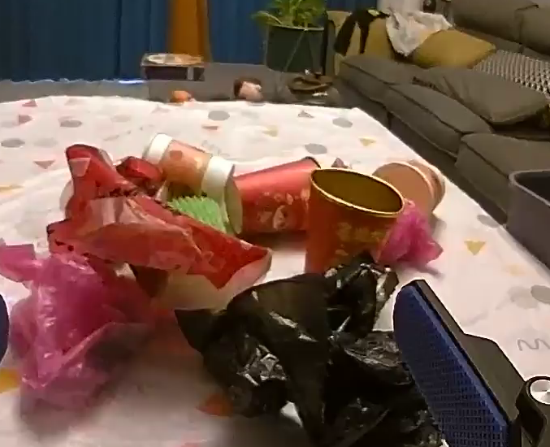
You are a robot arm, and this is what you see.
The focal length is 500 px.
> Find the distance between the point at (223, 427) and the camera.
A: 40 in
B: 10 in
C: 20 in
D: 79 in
B
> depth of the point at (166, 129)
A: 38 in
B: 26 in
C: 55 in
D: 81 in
B
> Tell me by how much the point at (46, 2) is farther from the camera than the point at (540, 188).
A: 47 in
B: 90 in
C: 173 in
B
